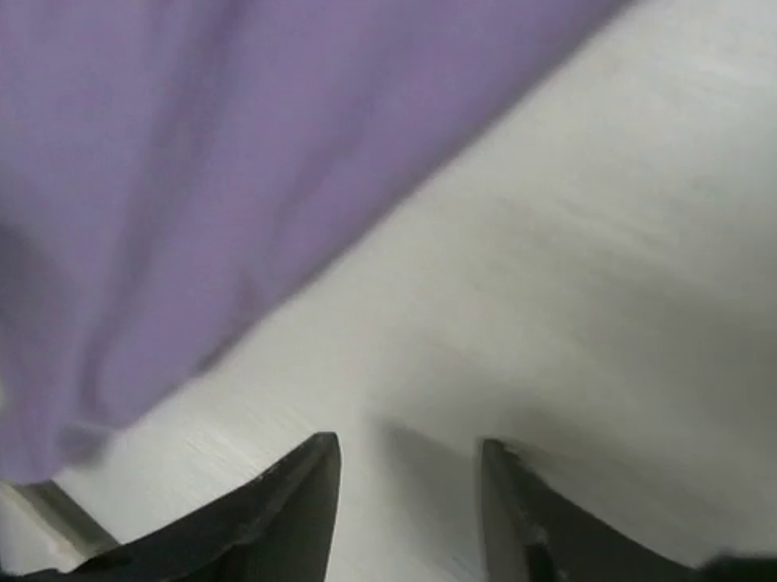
Gripper needs to go left or right to reach the cloth at [194, 170]? Answer in JSON. Answer: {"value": "left"}
how far do I still have to push forward to be even with the cloth at [194, 170]
Report lengths in cm. Answer in JSON. Answer: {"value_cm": 8.2}
